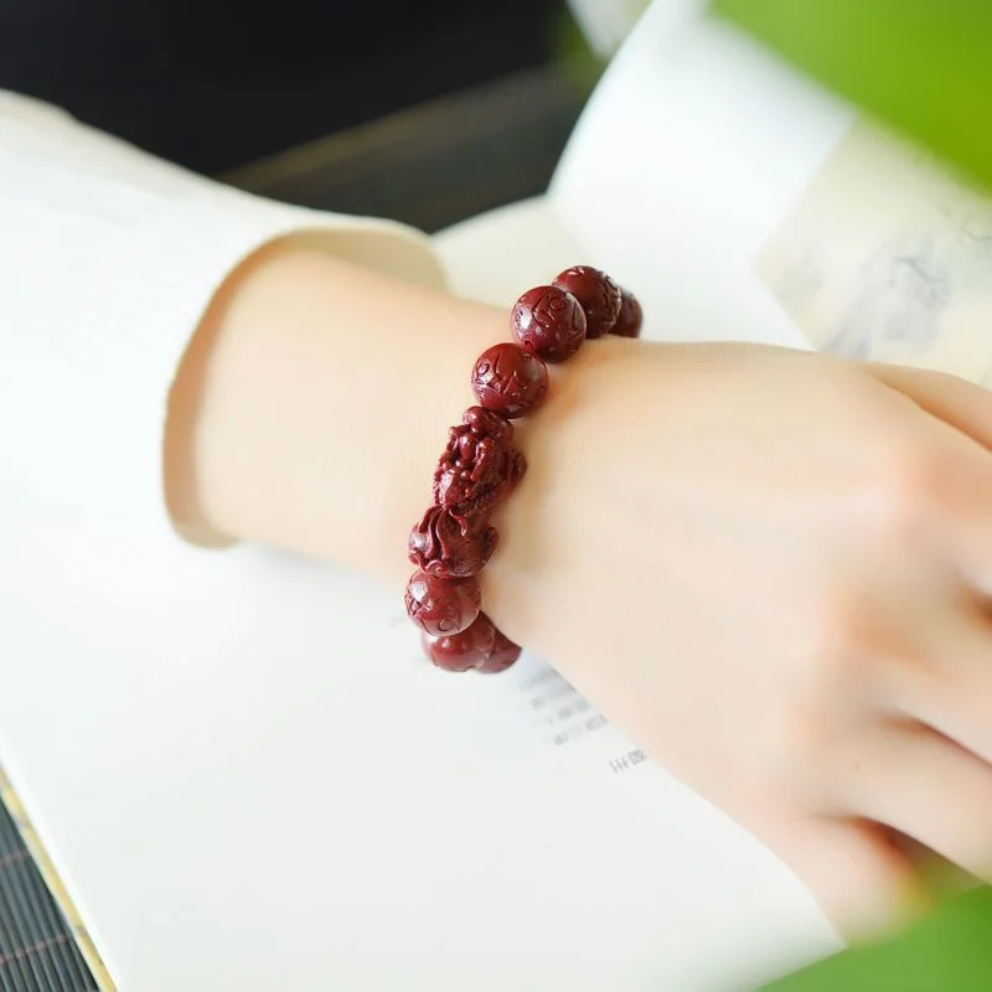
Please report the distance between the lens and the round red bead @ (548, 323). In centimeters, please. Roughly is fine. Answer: 30 cm, roughly.
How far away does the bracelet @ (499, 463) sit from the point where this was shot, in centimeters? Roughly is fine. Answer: About 29 cm from the camera.
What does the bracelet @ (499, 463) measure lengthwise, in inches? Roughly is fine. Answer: It comes to about 3 in.
